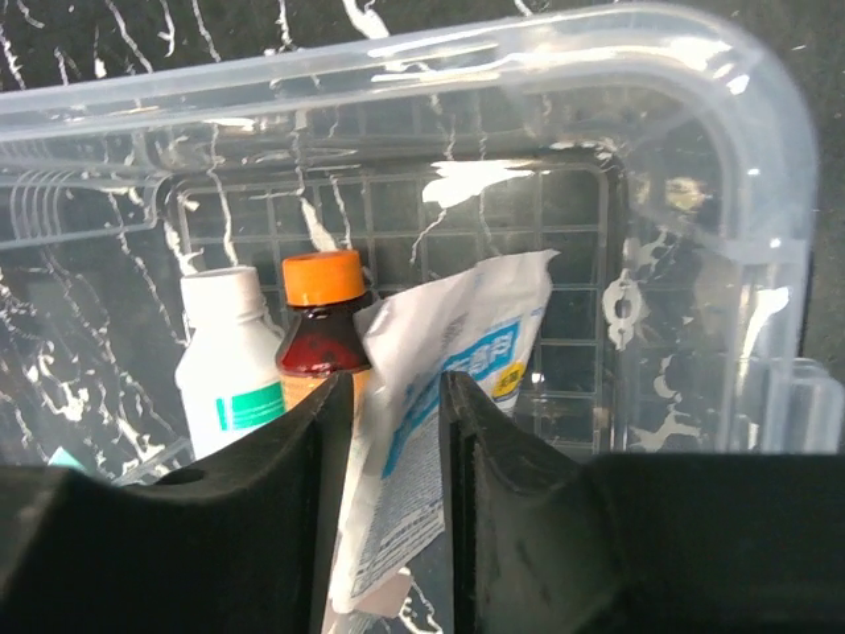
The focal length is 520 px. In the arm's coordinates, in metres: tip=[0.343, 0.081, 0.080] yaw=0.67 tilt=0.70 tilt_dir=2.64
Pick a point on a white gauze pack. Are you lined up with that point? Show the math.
White gauze pack: pixel (473, 320)
Spot straight below the gripper: (395, 380)
Offset right in the image ~ 0.017 m
Offset up in the image ~ 0.013 m
Image right, in the arm's axes = (cos(yaw), sin(yaw)) = (cos(0.67), sin(0.67)) = (0.784, 0.621)
Image up, in the arm's axes = (-sin(yaw), cos(yaw)) = (-0.621, 0.784)
Move = offset right * image right + offset up * image up = 0.017 * (0.784, 0.621) + 0.013 * (-0.621, 0.784) = (0.005, 0.021) m
Goal = tip + move = (0.343, 0.081) + (0.005, 0.021) = (0.348, 0.102) m
Length of the move = sqrt(0.005**2 + 0.021**2) = 0.022 m
Lined up (within 0.02 m)? 0.022 >= 0.02, so no
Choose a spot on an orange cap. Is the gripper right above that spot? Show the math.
Orange cap: pixel (318, 278)
Spot straight below the gripper: (395, 380)
Offset right in the image ~ -0.039 m
Offset up in the image ~ 0.023 m
Image right, in the arm's axes = (cos(yaw), sin(yaw)) = (cos(0.67), sin(0.67)) = (0.784, 0.621)
Image up, in the arm's axes = (-sin(yaw), cos(yaw)) = (-0.621, 0.784)
Move = offset right * image right + offset up * image up = -0.039 * (0.784, 0.621) + 0.023 * (-0.621, 0.784) = (-0.045, -0.006) m
Goal = tip + move = (0.343, 0.081) + (-0.045, -0.006) = (0.298, 0.075) m
Length of the move = sqrt((-0.045)**2 + (-0.006)**2) = 0.045 m
Lined up (within 0.02 m)? 0.045 >= 0.02, so no
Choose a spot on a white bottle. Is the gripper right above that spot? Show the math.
White bottle: pixel (227, 375)
Spot straight below the gripper: (395, 380)
Offset right in the image ~ -0.078 m
Offset up in the image ~ -0.016 m
Image right, in the arm's axes = (cos(yaw), sin(yaw)) = (cos(0.67), sin(0.67)) = (0.784, 0.621)
Image up, in the arm's axes = (-sin(yaw), cos(yaw)) = (-0.621, 0.784)
Move = offset right * image right + offset up * image up = -0.078 * (0.784, 0.621) + (-0.016) * (-0.621, 0.784) = (-0.051, -0.061) m
Goal = tip + move = (0.343, 0.081) + (-0.051, -0.061) = (0.292, 0.020) m
Length of the move = sqrt((-0.051)**2 + (-0.061)**2) = 0.080 m
Lined up (within 0.02 m)? 0.080 >= 0.02, so no
